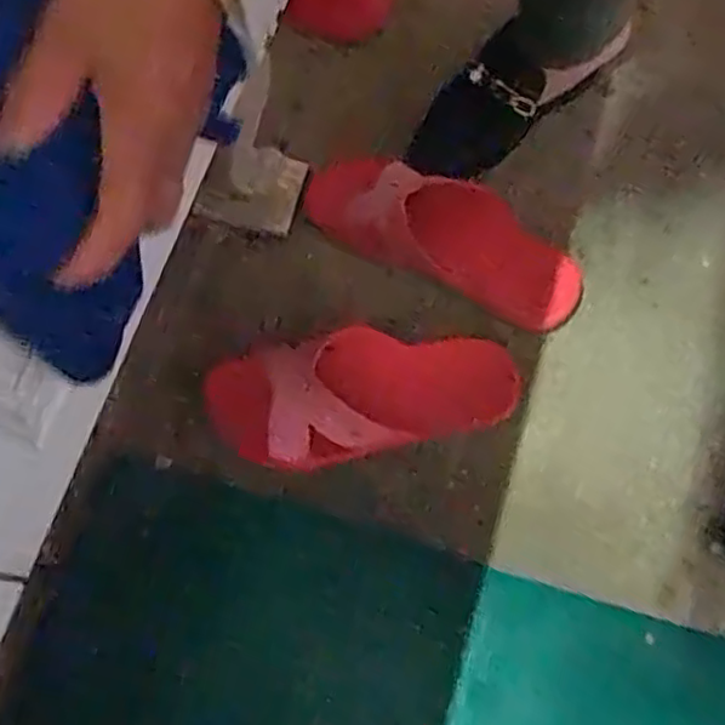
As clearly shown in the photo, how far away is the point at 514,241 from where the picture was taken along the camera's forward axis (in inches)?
27.41

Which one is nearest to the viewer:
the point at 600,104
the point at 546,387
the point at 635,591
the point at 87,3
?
the point at 87,3

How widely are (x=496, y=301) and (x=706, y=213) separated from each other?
0.743ft

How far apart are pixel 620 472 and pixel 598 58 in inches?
14.99

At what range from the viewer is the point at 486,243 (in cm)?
69.6

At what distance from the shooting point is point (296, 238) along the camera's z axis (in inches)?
27.69

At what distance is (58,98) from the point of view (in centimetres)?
28.3

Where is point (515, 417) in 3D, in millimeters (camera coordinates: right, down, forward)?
(129, 47, 649)

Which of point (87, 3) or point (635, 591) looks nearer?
point (87, 3)

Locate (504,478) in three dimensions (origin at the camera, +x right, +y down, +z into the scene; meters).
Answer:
(0.117, 0.095, 0.632)

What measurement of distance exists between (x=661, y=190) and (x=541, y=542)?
0.375 metres

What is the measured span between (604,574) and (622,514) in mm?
51

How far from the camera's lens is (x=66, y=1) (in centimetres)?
27.3

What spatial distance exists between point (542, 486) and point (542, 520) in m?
0.028

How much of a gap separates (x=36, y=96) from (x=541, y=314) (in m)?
0.483

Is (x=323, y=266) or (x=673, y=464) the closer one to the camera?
(x=673, y=464)

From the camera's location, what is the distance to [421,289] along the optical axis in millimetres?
688

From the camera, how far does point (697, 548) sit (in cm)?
59.0

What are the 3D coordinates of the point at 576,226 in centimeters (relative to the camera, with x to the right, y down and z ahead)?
(19.8, -12.6, 71.2)

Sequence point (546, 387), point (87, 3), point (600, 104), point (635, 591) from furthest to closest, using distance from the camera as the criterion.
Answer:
point (600, 104)
point (546, 387)
point (635, 591)
point (87, 3)

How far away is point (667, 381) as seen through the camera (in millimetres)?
651

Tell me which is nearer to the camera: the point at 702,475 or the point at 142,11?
the point at 142,11

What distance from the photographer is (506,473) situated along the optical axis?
2.080ft
